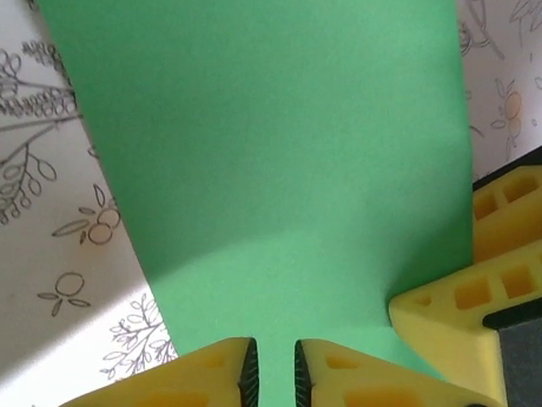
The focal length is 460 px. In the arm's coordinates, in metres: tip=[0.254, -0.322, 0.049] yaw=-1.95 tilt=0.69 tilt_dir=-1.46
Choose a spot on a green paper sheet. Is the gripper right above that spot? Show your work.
Green paper sheet: pixel (262, 59)
Going straight down, the gripper lands at: (202, 308)
Offset right in the picture ≈ 0.013 m
Offset up in the picture ≈ 0.062 m
Picture right, in the arm's axes = (cos(yaw), sin(yaw)) = (cos(-1.95), sin(-1.95)) = (-0.370, -0.929)
Picture up, in the arm's axes = (-sin(yaw), cos(yaw)) = (0.929, -0.370)
Move = offset right · picture right + offset up · picture up = 0.013 · (-0.370, -0.929) + 0.062 · (0.929, -0.370) = (0.053, -0.035) m
New position = tip + move = (0.254, -0.322) + (0.053, -0.035) = (0.307, -0.357) m
Distance to move = √(0.053² + (-0.035)²) = 0.064 m
Lined up (within 0.02 m)? 0.064 ≥ 0.02, so no
